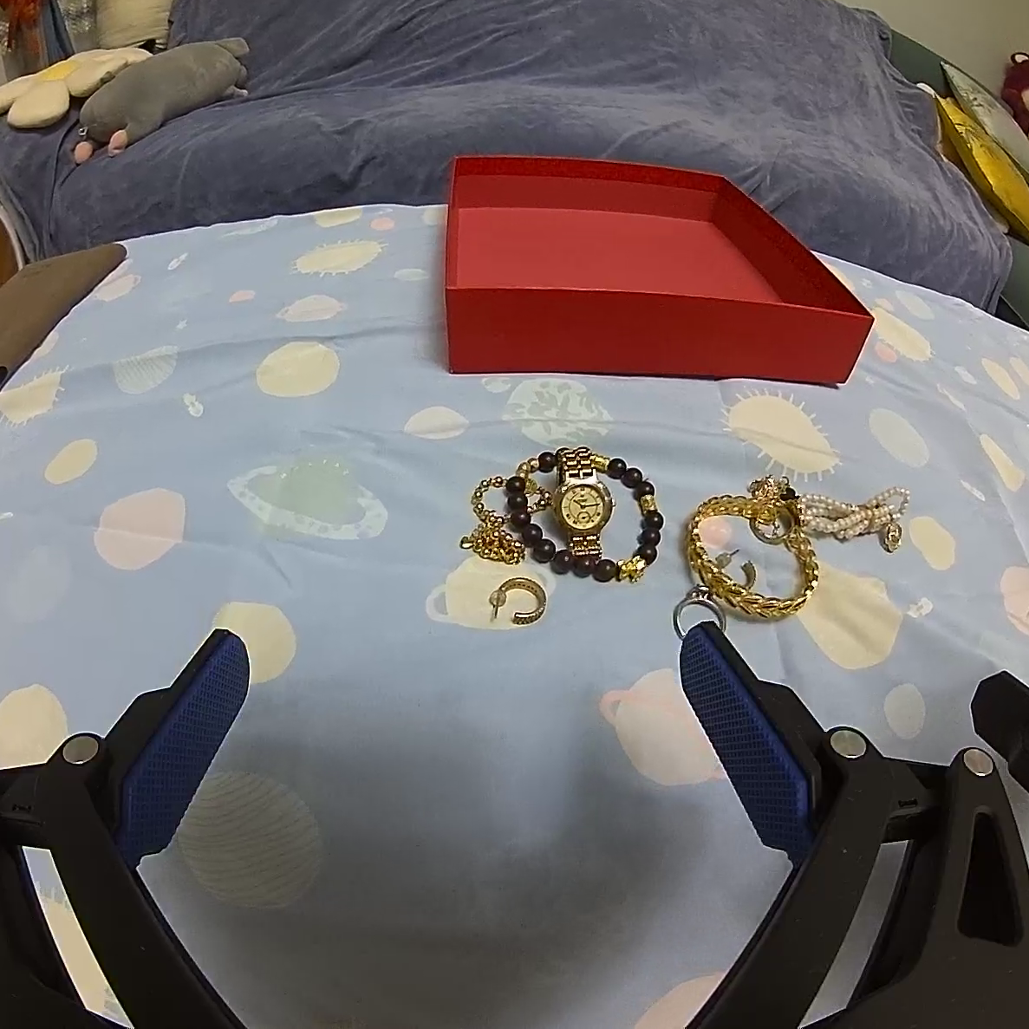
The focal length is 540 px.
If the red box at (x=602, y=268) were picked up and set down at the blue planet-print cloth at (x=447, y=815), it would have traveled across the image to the left.
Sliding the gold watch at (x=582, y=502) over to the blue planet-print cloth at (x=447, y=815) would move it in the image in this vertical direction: down.
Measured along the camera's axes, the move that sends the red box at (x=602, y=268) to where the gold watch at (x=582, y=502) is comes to 5 centimeters left, 16 centimeters down and 15 centimeters back.
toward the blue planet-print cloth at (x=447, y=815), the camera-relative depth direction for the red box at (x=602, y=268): closer
